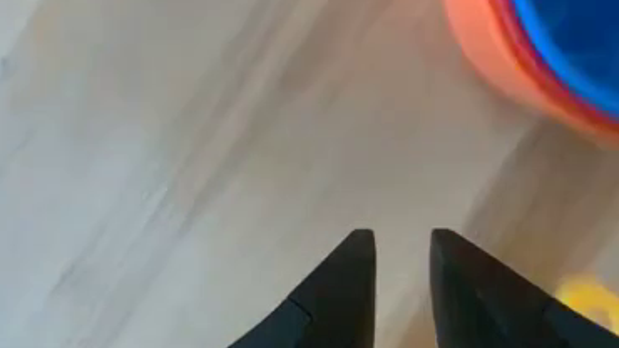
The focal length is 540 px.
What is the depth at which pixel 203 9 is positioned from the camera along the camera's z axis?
153 mm

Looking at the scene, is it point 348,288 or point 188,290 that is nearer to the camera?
point 348,288

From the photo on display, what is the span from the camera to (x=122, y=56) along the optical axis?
0.510 ft

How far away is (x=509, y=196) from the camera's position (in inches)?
6.40

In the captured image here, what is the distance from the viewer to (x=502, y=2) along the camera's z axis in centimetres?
9.5

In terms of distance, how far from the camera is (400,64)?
0.155 metres

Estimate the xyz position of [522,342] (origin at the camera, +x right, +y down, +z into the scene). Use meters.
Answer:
(0.025, 0.020, 0.062)

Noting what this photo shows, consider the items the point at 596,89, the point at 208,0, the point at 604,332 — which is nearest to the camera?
the point at 604,332

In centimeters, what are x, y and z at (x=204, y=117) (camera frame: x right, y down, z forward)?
(-3.0, -1.6, 15.9)

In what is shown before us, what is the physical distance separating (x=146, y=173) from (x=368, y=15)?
0.079m

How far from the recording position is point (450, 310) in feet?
0.285

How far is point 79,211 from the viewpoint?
0.541ft

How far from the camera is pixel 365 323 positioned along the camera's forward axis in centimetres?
7.3

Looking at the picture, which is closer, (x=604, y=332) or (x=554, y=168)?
(x=604, y=332)

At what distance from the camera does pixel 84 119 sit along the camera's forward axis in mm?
159

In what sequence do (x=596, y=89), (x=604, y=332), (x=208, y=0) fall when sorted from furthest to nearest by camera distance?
(x=208, y=0)
(x=596, y=89)
(x=604, y=332)

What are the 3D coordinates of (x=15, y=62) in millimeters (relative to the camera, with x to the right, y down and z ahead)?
(-81, -31, 156)

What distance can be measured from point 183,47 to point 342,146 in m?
0.053

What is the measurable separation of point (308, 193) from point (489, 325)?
0.098 m

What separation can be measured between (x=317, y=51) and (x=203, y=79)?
33 mm

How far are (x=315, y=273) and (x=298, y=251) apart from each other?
83mm

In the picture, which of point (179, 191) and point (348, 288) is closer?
point (348, 288)

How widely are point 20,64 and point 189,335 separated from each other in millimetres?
93
